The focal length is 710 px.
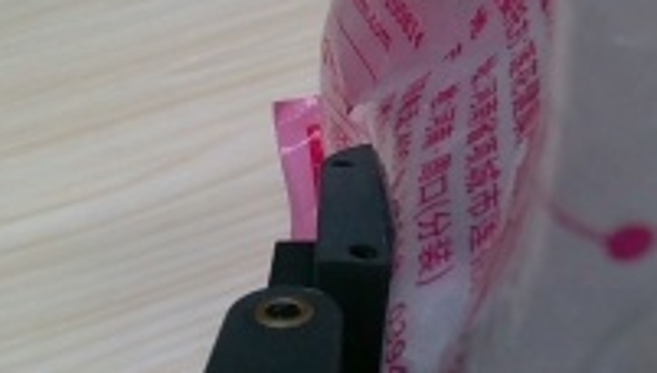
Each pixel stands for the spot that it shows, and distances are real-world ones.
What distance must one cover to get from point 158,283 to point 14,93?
123 millimetres

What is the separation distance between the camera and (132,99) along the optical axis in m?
0.29

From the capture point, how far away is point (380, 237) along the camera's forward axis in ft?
0.31

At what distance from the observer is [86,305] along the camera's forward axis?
0.22 metres

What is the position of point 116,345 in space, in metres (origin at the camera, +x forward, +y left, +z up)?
(0.213, 0.063, -0.047)

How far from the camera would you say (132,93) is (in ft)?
0.97

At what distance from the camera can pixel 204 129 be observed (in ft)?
0.91

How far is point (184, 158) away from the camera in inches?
10.49

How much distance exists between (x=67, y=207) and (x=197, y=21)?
0.12m

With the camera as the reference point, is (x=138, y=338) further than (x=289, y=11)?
No

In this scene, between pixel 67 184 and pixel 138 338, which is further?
pixel 67 184

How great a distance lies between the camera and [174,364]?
20.7 centimetres

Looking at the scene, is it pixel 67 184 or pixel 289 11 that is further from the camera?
pixel 289 11

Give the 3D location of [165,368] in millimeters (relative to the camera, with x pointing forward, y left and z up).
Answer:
(207, 47, -53)

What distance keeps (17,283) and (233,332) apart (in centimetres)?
18.2

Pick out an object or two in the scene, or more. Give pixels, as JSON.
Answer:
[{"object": "pouch", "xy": [583, 139]}]

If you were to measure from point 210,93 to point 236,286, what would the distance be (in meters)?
0.10

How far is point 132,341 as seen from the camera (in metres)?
0.21
